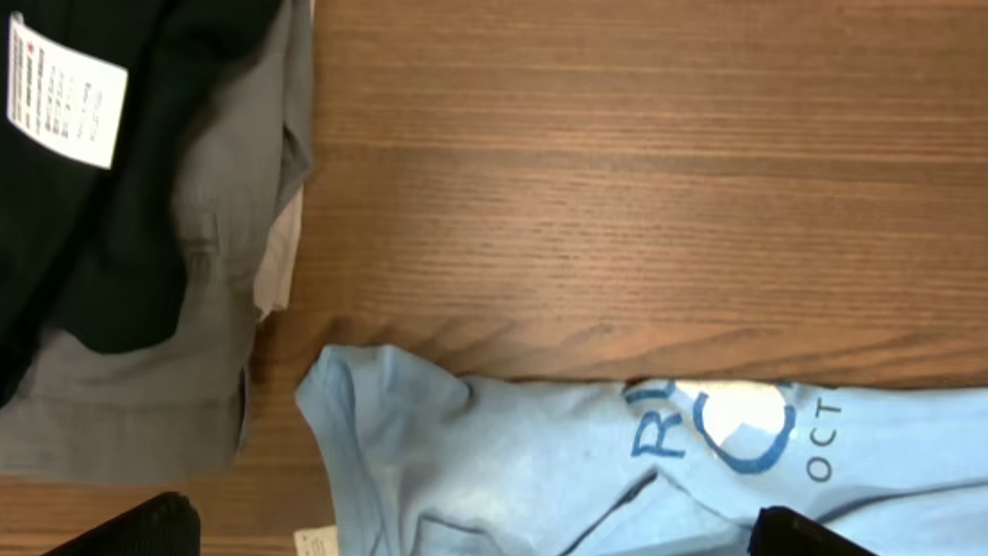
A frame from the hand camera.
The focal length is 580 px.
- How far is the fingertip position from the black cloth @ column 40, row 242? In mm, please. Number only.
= 149
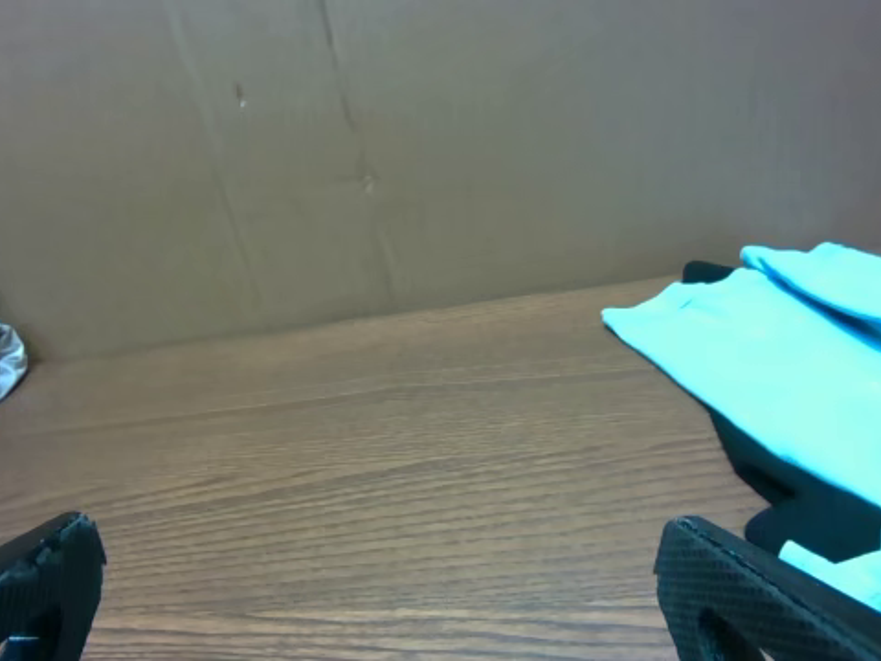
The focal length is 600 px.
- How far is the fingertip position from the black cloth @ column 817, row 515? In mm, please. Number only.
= 280
